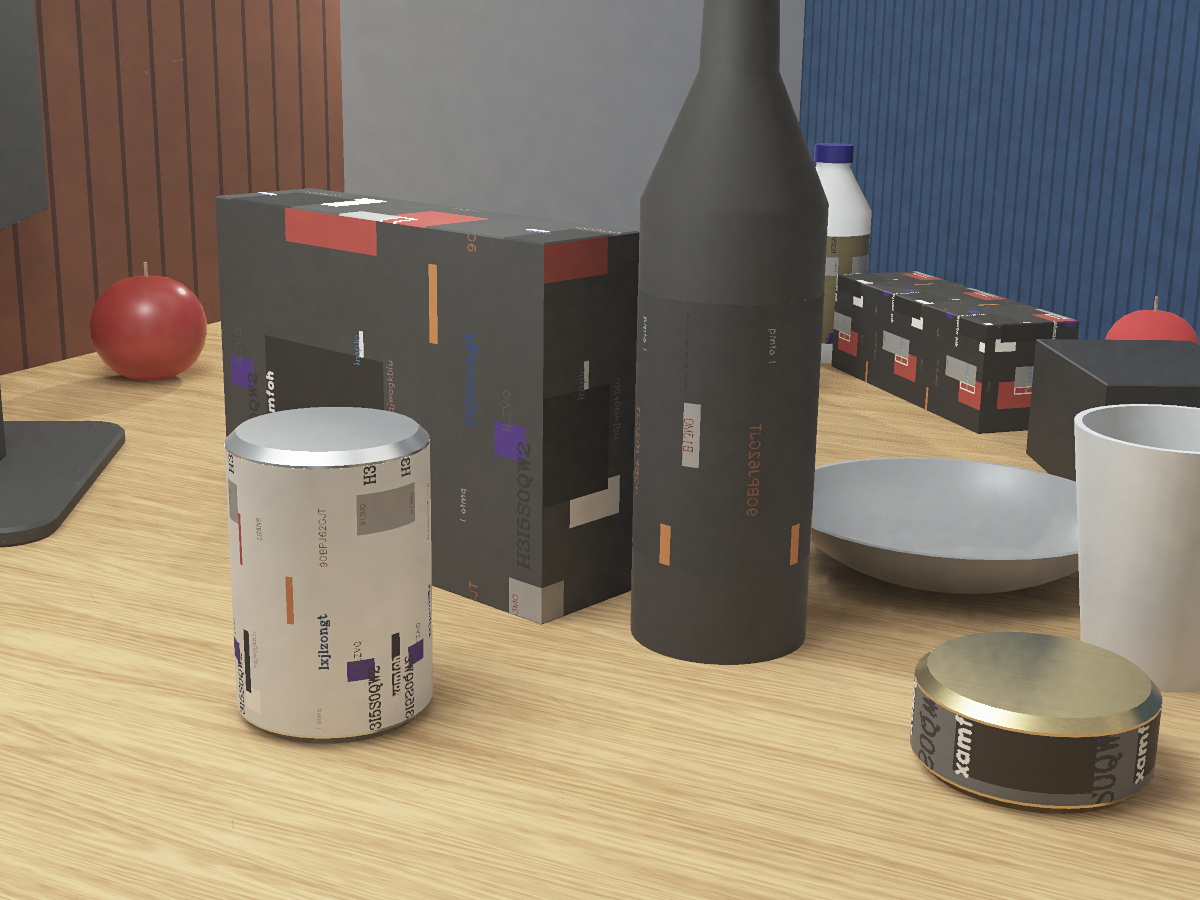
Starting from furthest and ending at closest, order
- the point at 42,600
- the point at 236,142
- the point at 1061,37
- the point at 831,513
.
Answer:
the point at 1061,37 → the point at 236,142 → the point at 831,513 → the point at 42,600

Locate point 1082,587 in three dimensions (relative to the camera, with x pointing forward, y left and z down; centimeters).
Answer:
(65.3, -19.8, 5.6)

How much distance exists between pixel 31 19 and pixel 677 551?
0.674m

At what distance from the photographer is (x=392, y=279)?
718mm

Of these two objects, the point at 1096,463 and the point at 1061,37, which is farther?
the point at 1061,37

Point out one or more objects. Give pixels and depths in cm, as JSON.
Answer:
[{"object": "can", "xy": [1035, 722], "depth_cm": 52.7}, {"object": "bowl", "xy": [946, 523], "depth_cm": 82.5}]

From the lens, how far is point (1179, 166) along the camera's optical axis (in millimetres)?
3553

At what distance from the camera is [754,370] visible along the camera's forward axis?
2.046ft

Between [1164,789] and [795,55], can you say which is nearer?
[1164,789]

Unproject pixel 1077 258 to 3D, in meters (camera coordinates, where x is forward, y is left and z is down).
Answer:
(3.835, -1.150, -0.461)

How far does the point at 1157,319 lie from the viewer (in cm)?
112.2

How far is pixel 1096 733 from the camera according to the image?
525 mm

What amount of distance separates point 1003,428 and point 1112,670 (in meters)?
0.485

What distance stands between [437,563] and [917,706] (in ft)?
0.840

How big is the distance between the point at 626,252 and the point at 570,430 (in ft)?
0.266

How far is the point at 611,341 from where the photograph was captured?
27.31 inches

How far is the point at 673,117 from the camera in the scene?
14.541 ft

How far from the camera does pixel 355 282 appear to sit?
73.6 centimetres
